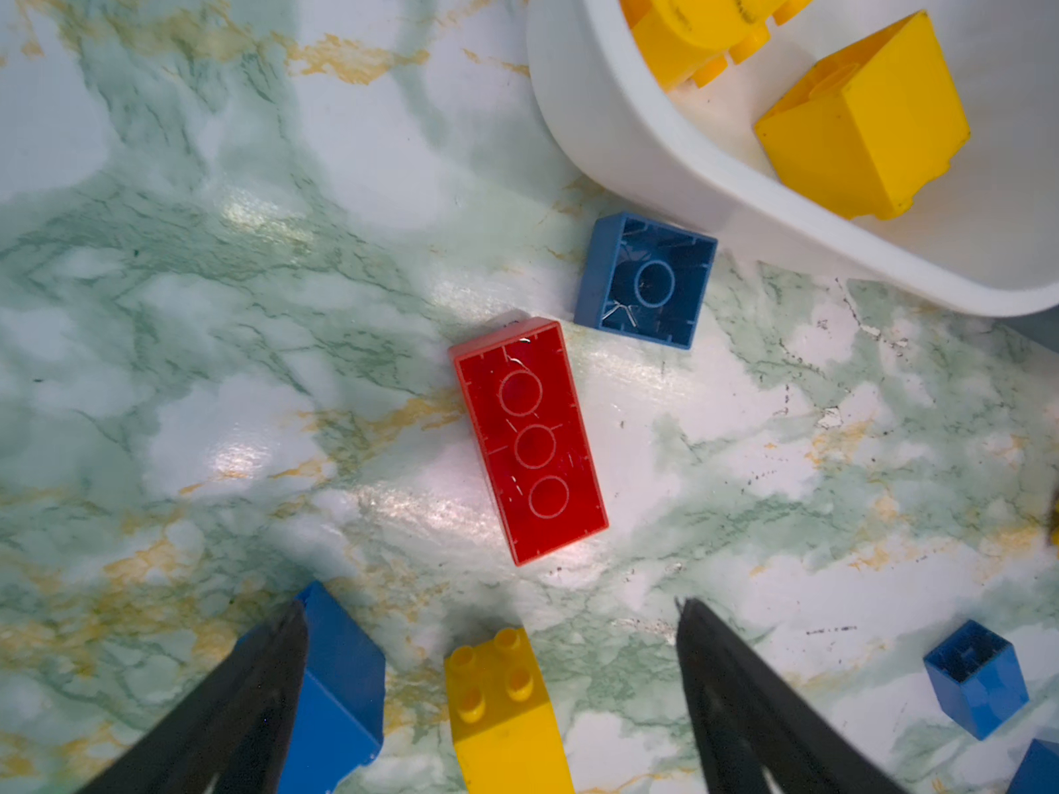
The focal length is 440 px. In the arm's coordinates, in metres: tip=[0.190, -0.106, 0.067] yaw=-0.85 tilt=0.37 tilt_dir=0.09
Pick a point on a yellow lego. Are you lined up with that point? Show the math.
Yellow lego: pixel (504, 708)
Where the gripper would land: (443, 495)
Error right in the picture ≈ 0.014 m
Error up in the picture ≈ -0.055 m
Picture right, in the arm's axes = (cos(yaw), sin(yaw)) = (cos(-0.85), sin(-0.85)) = (0.660, -0.751)
Picture up, in the arm's axes = (-sin(yaw), cos(yaw)) = (0.751, 0.660)
Move = error right · picture right + error up · picture up = 0.014 · (0.660, -0.751) + (-0.055) · (0.751, 0.660) = (-0.032, -0.047) m
Goal = tip + move = (0.190, -0.106) + (-0.032, -0.047) = (0.158, -0.153) m
Length of the move = √((-0.032)² + (-0.047)²) = 0.057 m
Lined up (within 0.02 m)? 0.057 ≥ 0.02, so no
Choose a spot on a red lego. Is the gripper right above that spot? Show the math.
Red lego: pixel (529, 441)
Where the gripper would land: (443, 495)
Error right in the picture ≈ 0.023 m
Error up in the picture ≈ 0.023 m
Picture right, in the arm's axes = (cos(yaw), sin(yaw)) = (cos(-0.85), sin(-0.85)) = (0.660, -0.751)
Picture up, in the arm's axes = (-sin(yaw), cos(yaw)) = (0.751, 0.660)
Move = error right · picture right + error up · picture up = 0.023 · (0.660, -0.751) + 0.023 · (0.751, 0.660) = (0.032, -0.002) m
Goal = tip + move = (0.190, -0.106) + (0.032, -0.002) = (0.222, -0.108) m
Length of the move = √(0.032² + (-0.002)²) = 0.032 m
Lined up (within 0.02 m)? 0.032 ≥ 0.02, so no
